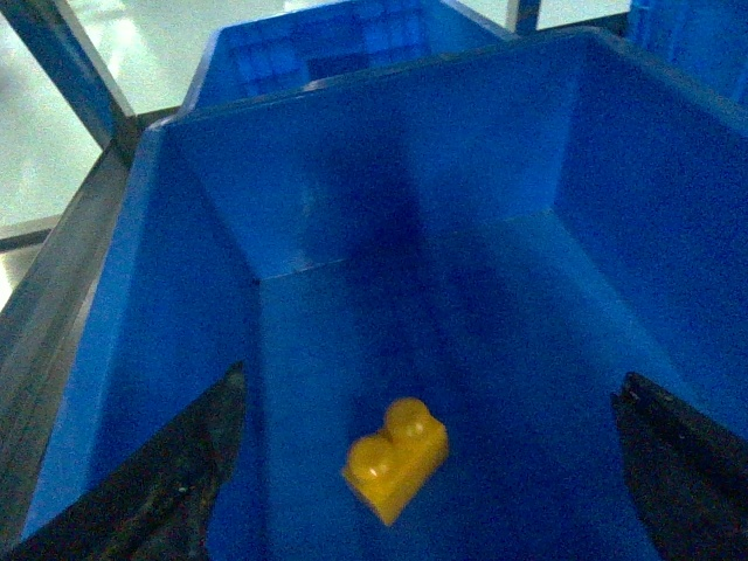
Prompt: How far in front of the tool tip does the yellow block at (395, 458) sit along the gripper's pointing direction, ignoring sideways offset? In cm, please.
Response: The yellow block at (395, 458): 11.2cm.

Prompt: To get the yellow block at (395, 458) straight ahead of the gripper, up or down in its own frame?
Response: Go down.

